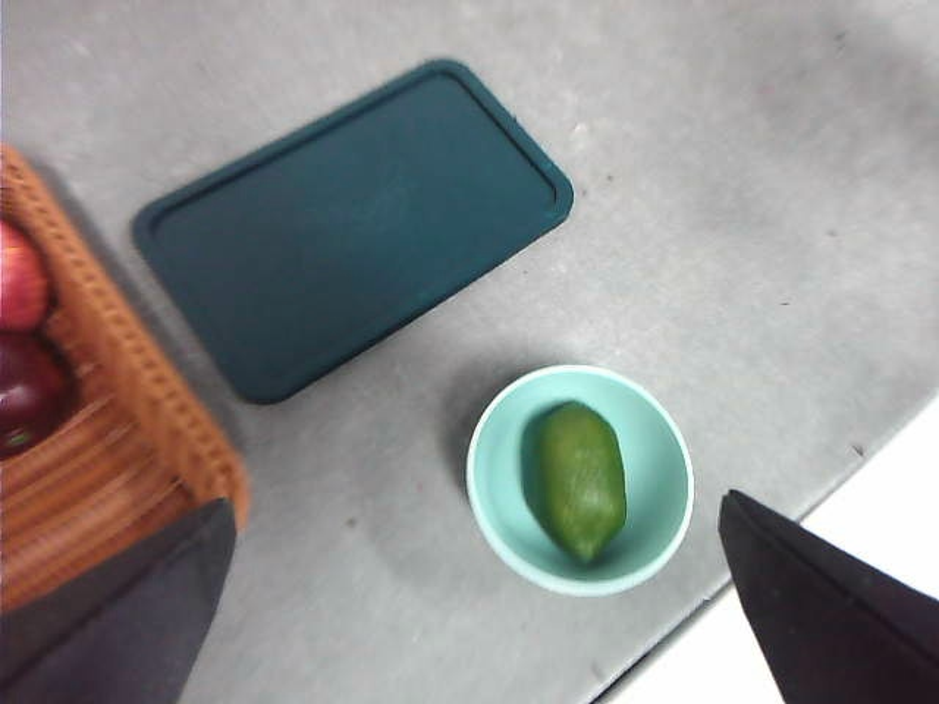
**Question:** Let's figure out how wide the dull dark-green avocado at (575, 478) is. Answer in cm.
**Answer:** I'd say 4.7 centimetres.

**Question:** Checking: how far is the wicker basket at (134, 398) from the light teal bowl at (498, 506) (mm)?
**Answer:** Just about 207 millimetres.

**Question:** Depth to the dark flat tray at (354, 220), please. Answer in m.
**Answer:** 0.452 metres, roughly.

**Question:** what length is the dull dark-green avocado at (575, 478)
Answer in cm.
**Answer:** It's about 8.7 centimetres long.

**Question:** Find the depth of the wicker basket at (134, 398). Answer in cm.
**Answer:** It's 36.1 centimetres away.

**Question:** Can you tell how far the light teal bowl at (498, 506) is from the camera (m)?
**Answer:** 0.377 metres from the camera.

